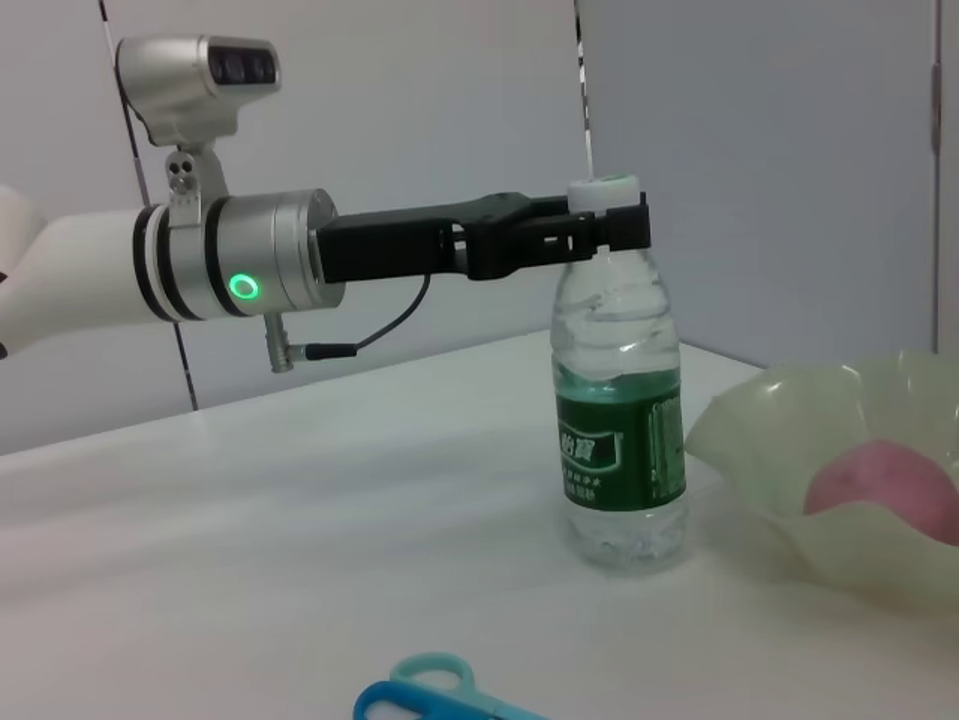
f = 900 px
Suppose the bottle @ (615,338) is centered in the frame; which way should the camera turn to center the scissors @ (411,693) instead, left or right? left
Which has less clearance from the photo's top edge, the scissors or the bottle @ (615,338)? the bottle
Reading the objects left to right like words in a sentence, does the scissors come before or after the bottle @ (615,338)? before
